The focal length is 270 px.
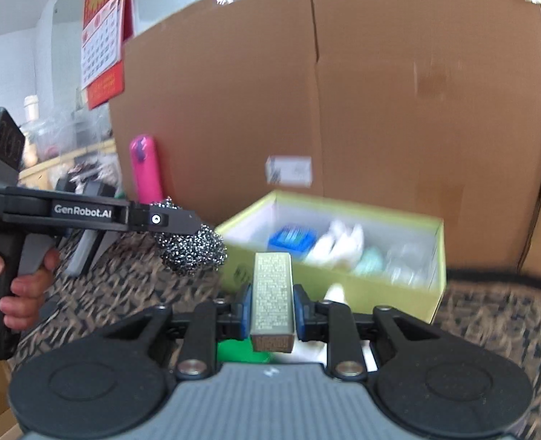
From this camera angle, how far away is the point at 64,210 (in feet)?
0.353

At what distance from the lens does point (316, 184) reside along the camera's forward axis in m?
0.411

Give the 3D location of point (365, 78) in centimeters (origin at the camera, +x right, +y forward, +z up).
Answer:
(12.4, 30.2, 18.6)

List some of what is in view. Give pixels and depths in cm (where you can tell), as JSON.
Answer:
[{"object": "blue packet", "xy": [292, 240], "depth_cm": 37.5}, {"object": "small olive-gold carton", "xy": [273, 301], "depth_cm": 11.7}, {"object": "pink bottle", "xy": [145, 171], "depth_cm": 57.4}, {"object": "green pack", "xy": [239, 352]}, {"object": "scourer", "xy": [192, 249], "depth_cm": 18.4}, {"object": "box", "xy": [385, 297], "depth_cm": 24.0}]

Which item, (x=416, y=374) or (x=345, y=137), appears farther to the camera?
(x=345, y=137)

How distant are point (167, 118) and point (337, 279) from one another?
48.9 cm

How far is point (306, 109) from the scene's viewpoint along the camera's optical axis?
14.36 inches

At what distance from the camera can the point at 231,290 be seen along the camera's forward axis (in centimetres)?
36.8

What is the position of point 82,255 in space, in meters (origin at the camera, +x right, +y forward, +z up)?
(-0.346, 0.402, -0.064)

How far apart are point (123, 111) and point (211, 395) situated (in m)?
0.770

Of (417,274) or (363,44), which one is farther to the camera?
(417,274)

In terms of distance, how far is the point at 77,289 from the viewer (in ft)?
1.207

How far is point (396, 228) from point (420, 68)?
0.744 ft

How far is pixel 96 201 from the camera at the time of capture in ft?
0.384

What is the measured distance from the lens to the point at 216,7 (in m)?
0.357

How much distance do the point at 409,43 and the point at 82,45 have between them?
1068 millimetres

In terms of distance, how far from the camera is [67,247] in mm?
501

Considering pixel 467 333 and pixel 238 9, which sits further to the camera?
pixel 238 9
